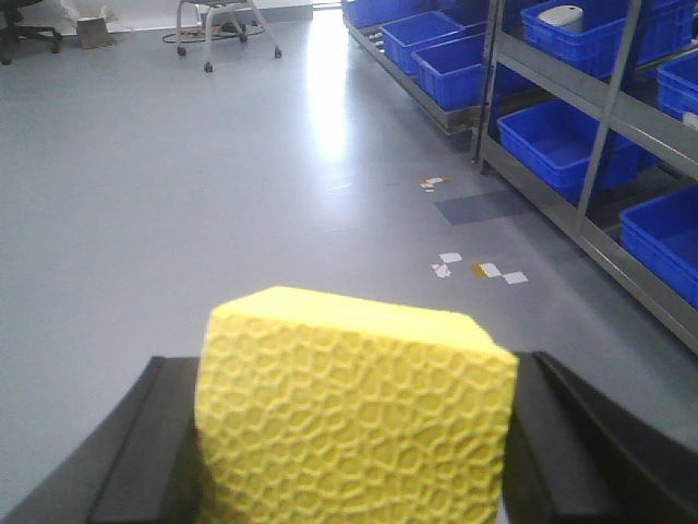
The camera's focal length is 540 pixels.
The point at (563, 254) and the yellow foam block at pixel (354, 415) are 6.1 feet apart.
The point at (25, 311) and the point at (25, 417) are 1.4 feet apart.
The point at (543, 461) and the point at (262, 59) are 12.5 feet apart.
